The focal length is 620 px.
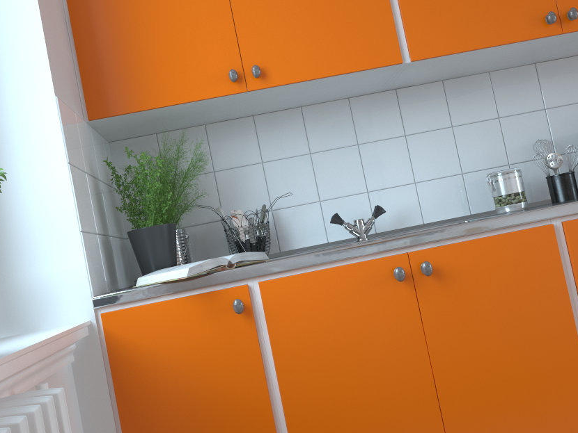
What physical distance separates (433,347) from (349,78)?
3.09 ft

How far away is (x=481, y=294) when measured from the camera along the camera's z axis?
1694 millimetres

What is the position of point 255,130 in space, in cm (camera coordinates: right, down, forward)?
(-13, -33, 235)

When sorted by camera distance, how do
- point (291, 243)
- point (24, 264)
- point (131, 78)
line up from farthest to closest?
point (291, 243), point (131, 78), point (24, 264)

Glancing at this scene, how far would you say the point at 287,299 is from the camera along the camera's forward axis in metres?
1.65

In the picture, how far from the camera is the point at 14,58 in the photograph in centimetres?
163

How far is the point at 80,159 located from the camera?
1.77 meters

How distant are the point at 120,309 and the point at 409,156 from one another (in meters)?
1.29

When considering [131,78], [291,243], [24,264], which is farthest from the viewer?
[291,243]

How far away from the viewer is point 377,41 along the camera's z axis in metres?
2.04

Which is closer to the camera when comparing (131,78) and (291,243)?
(131,78)

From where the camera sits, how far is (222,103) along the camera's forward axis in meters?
2.08

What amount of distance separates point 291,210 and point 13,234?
3.44 ft

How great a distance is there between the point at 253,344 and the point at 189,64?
932mm

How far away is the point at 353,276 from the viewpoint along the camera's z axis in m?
1.67

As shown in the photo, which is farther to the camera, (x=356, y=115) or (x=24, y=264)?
(x=356, y=115)

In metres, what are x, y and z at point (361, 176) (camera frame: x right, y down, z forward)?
(0.28, -0.15, 2.37)

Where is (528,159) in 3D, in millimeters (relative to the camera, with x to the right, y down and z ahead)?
(925, -220, 2432)

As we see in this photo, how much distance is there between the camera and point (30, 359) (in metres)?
1.15

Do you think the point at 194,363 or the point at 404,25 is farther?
the point at 404,25

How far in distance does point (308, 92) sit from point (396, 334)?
93 cm

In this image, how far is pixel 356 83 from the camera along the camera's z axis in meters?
2.19

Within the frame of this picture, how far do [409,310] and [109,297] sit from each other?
0.80m
